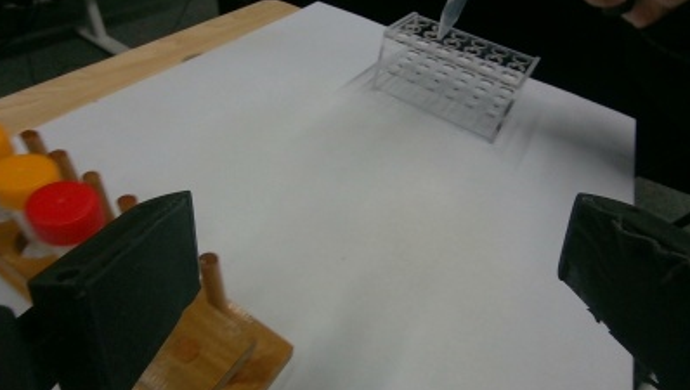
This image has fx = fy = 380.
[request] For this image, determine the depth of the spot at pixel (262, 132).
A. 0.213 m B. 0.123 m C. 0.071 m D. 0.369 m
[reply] D. 0.369 m
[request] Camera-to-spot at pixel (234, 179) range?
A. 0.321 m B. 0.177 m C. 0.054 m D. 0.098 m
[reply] A. 0.321 m
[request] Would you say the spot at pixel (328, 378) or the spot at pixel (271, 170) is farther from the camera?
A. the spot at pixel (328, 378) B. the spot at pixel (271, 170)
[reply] B. the spot at pixel (271, 170)
